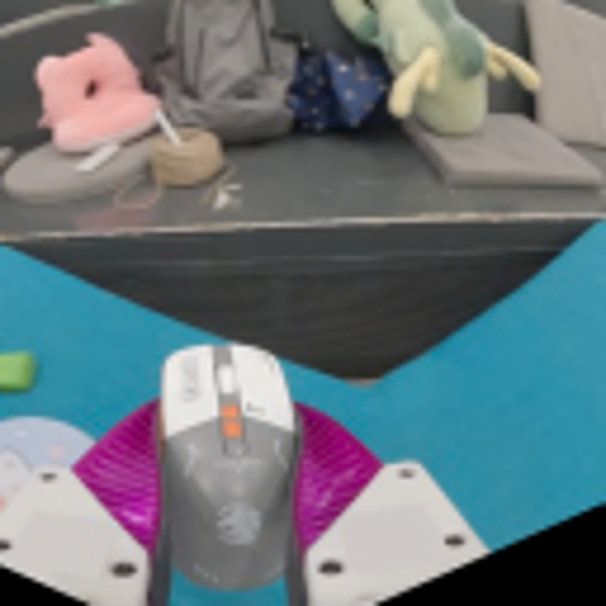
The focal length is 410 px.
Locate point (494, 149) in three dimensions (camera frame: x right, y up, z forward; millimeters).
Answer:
(454, 329, 829)

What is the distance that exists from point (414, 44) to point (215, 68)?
455mm

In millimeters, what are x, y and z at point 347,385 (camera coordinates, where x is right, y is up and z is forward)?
(45, -81, 397)

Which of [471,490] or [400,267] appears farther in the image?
[400,267]

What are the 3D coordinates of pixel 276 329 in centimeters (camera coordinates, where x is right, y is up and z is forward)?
(-4.6, -4.8, 76.0)

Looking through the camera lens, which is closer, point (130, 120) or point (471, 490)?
point (471, 490)

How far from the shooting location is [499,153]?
80.6cm

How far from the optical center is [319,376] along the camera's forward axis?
408 millimetres

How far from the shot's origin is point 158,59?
81.7cm

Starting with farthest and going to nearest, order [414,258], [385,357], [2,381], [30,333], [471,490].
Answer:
[385,357]
[414,258]
[30,333]
[2,381]
[471,490]

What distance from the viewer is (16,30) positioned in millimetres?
812

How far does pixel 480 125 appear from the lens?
2.873 ft

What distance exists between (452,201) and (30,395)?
71.1cm

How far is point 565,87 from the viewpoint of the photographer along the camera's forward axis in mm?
955

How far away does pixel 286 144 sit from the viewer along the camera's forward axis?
0.96 metres

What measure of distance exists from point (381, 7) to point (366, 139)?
343 millimetres

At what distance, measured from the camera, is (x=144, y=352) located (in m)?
0.42

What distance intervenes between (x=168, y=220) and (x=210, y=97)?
1.229 ft

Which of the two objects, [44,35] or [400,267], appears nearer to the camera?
[400,267]

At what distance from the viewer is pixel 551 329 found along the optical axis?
441 mm

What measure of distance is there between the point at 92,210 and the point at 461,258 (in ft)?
2.25

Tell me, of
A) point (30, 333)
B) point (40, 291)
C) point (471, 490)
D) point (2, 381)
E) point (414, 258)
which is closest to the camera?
point (471, 490)

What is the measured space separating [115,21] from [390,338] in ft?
3.48
